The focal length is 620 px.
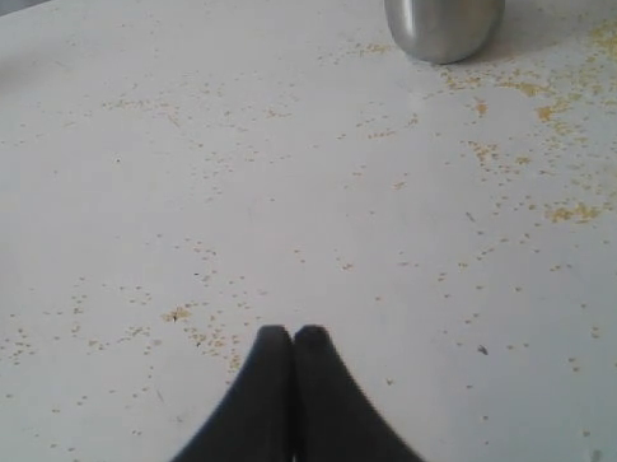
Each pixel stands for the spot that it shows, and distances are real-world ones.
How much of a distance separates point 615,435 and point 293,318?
0.133 meters

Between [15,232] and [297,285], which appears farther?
[15,232]

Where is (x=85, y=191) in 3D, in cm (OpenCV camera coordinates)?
(-14.4, -2.6, 40.0)

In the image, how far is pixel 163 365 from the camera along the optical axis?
287 mm

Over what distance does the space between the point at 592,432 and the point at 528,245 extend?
0.090m

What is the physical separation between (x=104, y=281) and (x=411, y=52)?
9.33 inches

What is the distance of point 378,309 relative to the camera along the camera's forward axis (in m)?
0.284

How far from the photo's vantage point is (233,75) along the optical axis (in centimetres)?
46.2

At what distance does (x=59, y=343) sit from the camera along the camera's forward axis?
0.310 meters

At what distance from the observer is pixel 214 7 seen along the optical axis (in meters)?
0.555

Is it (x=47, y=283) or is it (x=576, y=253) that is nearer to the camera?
(x=576, y=253)

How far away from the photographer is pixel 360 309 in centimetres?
28.6

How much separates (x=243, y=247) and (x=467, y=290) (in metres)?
0.117

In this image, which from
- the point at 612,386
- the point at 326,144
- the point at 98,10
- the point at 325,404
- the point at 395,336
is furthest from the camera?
the point at 98,10

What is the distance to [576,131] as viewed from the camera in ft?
1.109

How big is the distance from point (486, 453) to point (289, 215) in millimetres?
159

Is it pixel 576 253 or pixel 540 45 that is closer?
pixel 576 253

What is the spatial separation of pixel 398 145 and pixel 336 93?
0.247ft

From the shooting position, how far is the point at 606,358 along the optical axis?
0.808 feet

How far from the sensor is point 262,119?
413mm

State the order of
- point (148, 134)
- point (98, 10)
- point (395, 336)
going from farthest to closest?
point (98, 10) > point (148, 134) > point (395, 336)

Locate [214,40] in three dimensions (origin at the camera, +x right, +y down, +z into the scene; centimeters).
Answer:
(-7.8, -15.8, 50.9)

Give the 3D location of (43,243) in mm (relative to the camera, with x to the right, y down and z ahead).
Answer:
(-158, 8, 370)
